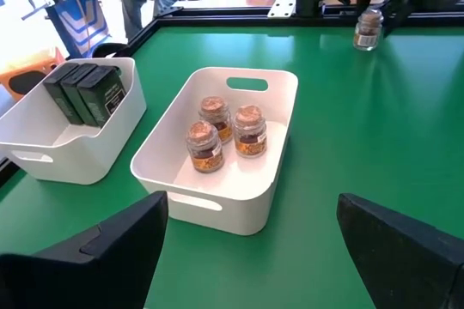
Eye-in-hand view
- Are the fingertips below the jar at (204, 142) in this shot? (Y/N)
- Y
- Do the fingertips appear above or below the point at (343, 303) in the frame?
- above
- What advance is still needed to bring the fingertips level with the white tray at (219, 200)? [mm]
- 118 millimeters
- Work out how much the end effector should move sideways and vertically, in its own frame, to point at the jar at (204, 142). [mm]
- 30 millimeters left; 38 millimeters down
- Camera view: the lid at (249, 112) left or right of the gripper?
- right
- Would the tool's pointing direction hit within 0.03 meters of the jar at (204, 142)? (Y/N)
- N
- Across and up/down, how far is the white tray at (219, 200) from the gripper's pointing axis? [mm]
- 12 millimeters left; 62 millimeters down
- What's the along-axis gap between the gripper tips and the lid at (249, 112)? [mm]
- 232 millimeters
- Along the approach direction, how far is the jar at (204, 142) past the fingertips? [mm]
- 209 millimeters
